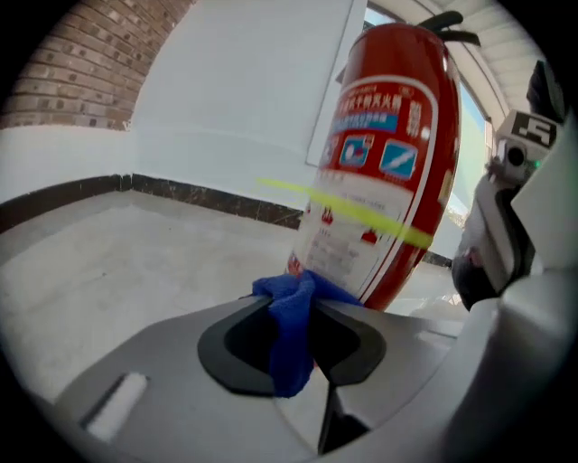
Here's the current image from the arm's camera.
Query: Along the viewing direction, how far away is the point at (303, 297)? Tell me briefly.
Result: Roughly 8.3cm from the viewpoint.
Query: How far from the camera would you say the point at (249, 288) is? Tell me briefly.
Result: Close to 24.3cm.
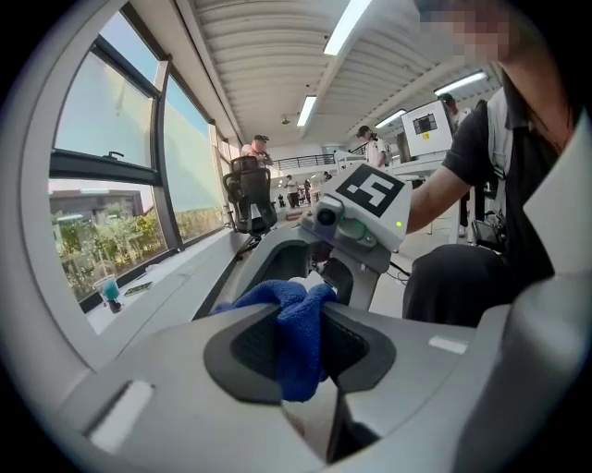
Query: Along the viewing direction, how far away is the point at (225, 213)? Tell me briefly.
Result: Roughly 234.1cm from the viewpoint.
Query: How far from the camera would you say the point at (302, 338) is? Tell me briefly.
Result: Close to 7.7cm.
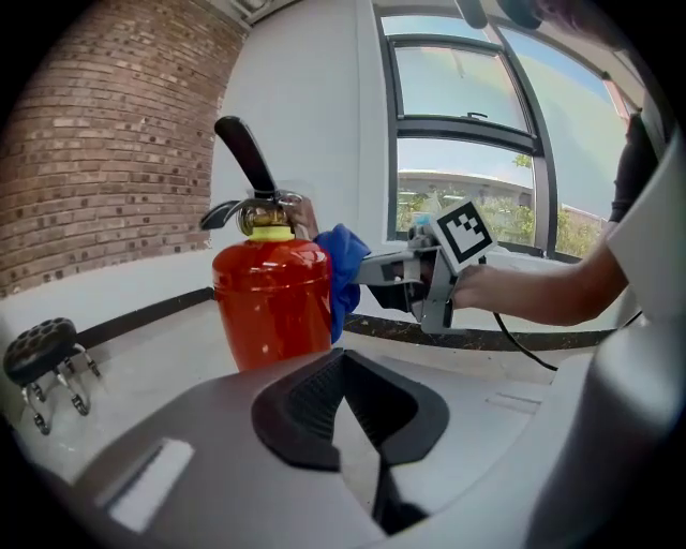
Query: Along the viewing direction, how far away is the point at (411, 279)? Tell me briefly.
Result: Roughly 18.0cm from the viewpoint.
Query: How far from the camera would you say the point at (406, 285) is? Tell me briefly.
Result: Close to 20.1cm.
